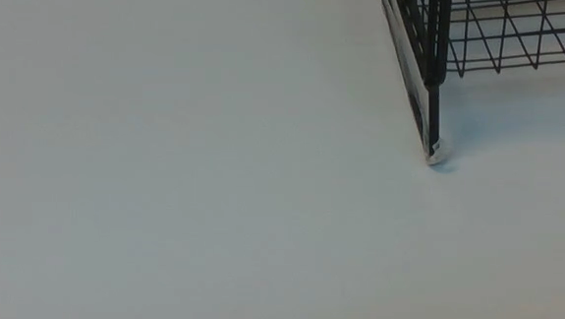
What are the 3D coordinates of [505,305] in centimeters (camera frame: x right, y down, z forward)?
(7.5, 5.0, 30.5)

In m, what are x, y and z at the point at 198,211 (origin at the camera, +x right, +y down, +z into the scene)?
(-0.033, 0.020, 0.348)

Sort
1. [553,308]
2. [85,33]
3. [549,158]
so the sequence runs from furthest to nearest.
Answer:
[85,33] > [549,158] > [553,308]

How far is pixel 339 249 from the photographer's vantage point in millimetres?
329

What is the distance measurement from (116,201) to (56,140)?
0.05 metres

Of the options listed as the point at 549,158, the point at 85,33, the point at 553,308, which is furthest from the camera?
the point at 85,33

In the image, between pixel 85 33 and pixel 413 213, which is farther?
pixel 85 33

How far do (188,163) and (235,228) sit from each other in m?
0.04

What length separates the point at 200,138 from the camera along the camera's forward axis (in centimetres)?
38.2

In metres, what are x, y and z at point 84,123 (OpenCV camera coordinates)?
(-0.089, -0.016, 0.394)

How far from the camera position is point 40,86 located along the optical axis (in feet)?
1.37

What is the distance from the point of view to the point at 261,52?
428mm

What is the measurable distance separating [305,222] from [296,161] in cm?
3.5

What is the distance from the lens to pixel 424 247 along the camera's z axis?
0.33m

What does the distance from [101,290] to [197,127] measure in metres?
0.10

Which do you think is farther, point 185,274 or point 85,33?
point 85,33

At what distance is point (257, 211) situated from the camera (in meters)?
0.35

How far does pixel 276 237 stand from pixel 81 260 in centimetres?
7.5

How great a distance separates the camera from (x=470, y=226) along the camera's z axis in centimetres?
33.4

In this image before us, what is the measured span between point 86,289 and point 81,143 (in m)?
0.09

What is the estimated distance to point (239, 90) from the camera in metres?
0.41

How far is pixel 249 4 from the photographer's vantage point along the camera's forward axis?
1.510 feet

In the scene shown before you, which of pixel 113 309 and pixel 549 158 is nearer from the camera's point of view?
pixel 113 309
